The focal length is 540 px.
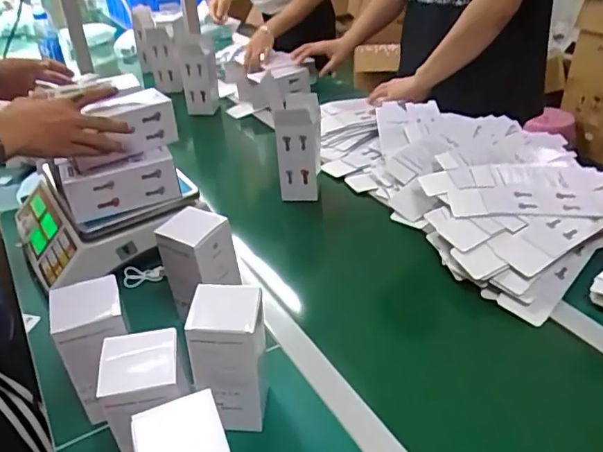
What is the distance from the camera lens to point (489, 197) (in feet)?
2.925

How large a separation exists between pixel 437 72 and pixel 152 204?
28.93 inches

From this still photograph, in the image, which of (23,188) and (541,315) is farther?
(23,188)

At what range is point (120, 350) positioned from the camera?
54.3cm

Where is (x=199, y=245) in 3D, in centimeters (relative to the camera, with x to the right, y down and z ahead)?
(-12.6, 2.4, 67.5)

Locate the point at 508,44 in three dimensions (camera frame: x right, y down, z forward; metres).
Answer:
(0.452, -0.396, 1.189)

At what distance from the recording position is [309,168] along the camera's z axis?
3.324ft

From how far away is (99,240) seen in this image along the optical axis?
32.80 inches

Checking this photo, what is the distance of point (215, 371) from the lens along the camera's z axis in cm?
57.7

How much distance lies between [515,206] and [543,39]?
0.598 meters

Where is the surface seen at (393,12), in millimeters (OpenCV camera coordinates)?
(264, -614, 1564)

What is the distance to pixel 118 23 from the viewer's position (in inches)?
82.70

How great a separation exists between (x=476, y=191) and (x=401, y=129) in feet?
1.037

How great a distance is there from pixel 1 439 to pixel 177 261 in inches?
16.78

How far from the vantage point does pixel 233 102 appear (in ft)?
4.935

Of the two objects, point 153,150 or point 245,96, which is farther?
point 245,96

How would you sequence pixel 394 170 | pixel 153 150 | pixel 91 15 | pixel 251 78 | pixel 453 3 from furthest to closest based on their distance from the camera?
pixel 91 15
pixel 251 78
pixel 453 3
pixel 394 170
pixel 153 150

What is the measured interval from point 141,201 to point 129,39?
1.210 metres

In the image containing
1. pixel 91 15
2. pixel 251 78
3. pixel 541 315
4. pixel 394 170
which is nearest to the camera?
pixel 541 315

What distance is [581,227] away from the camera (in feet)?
2.757

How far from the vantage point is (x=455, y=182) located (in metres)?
0.929

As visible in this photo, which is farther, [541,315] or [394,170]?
[394,170]

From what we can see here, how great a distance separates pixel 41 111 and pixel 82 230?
197 millimetres
